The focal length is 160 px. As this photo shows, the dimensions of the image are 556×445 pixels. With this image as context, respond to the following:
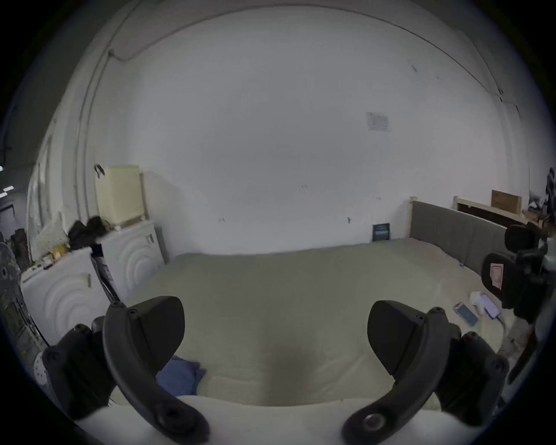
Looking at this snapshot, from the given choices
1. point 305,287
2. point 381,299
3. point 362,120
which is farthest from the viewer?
point 362,120

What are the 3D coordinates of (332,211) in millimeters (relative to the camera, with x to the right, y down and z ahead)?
(400, -89, 1181)

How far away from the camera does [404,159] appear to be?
1.06m

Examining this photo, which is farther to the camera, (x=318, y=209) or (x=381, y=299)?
(x=318, y=209)

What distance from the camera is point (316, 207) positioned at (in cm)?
117.5

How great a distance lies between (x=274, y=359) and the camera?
1.257 feet

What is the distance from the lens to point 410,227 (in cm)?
112.8

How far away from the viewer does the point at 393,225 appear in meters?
1.20

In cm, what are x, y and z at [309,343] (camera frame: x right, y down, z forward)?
(10.2, 38.5, 43.1)

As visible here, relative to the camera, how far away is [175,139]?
1.05 meters

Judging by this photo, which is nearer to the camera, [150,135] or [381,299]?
[381,299]

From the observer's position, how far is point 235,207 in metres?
1.19

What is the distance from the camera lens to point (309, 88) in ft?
3.13

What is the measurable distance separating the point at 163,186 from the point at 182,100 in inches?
29.72

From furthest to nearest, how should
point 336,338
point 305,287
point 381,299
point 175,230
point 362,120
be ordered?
point 175,230, point 362,120, point 305,287, point 381,299, point 336,338

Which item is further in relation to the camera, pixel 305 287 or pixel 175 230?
pixel 175 230

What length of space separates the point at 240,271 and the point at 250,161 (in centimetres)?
74.8

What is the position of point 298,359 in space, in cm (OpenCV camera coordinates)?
(6.1, 40.5, 37.5)

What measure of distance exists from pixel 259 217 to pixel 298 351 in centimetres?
92.9

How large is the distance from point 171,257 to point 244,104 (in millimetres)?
1440

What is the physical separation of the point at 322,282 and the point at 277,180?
0.74 m

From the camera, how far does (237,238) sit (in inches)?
48.80

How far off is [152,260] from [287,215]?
112.8 centimetres
